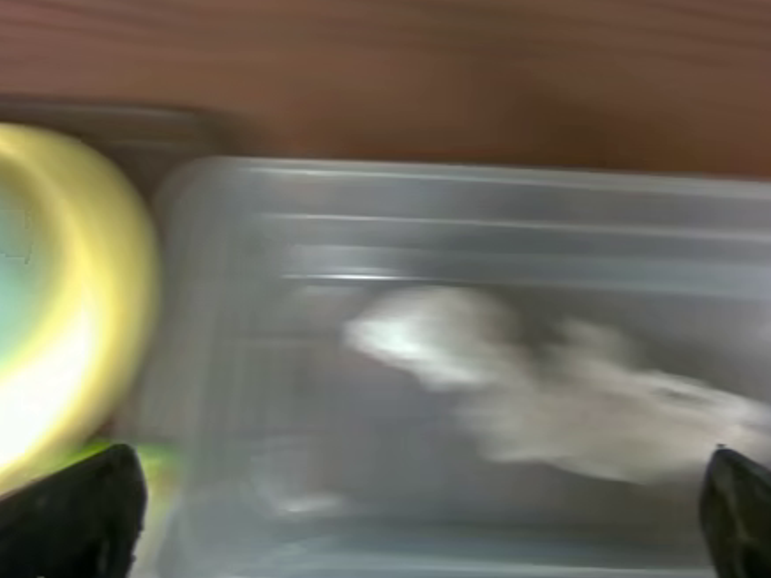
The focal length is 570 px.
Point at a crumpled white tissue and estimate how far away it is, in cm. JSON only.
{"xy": [561, 383], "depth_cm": 27.6}
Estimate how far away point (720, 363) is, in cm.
27.9
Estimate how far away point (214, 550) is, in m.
0.254
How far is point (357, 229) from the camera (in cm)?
24.1
